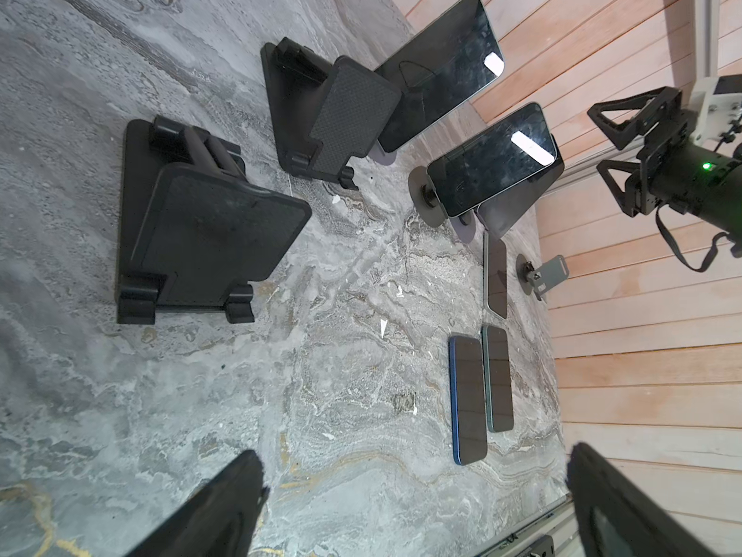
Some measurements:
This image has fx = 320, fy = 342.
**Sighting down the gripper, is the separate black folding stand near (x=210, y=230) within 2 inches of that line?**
no

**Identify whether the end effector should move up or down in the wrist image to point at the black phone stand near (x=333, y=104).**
Up, in the image.

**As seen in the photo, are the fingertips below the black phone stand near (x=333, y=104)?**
Yes.

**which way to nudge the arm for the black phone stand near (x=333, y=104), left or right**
Left!

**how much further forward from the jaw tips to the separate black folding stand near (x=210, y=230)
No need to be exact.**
It's 4 inches.

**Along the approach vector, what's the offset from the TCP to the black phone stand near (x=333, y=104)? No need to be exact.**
9 inches forward.

